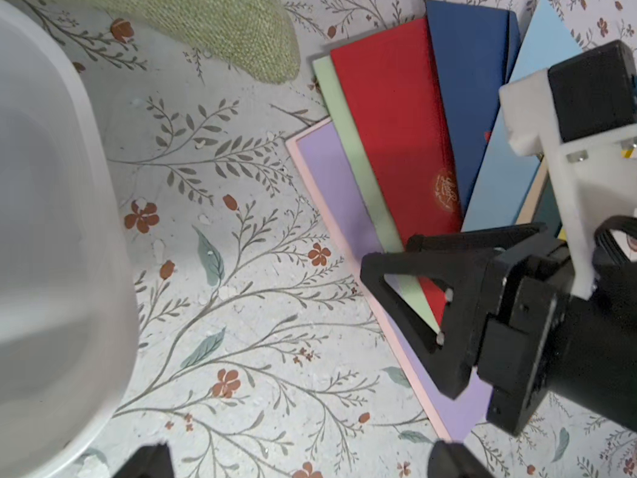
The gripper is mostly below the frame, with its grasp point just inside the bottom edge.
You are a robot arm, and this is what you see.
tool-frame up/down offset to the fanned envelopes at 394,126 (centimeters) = up: 2.5
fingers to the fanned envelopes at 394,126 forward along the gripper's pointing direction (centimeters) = 21.5
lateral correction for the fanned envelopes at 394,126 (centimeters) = right: 5.6
